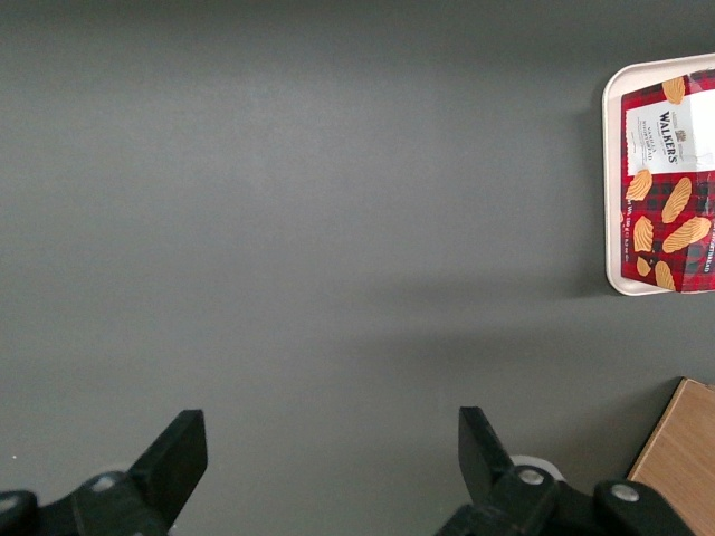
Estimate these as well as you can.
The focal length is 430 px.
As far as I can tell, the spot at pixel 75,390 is 567 millimetres from the camera.
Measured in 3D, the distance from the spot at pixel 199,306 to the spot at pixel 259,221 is 133 millimetres.
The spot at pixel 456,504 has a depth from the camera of 591 millimetres.
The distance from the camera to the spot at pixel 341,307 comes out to 540 millimetres.
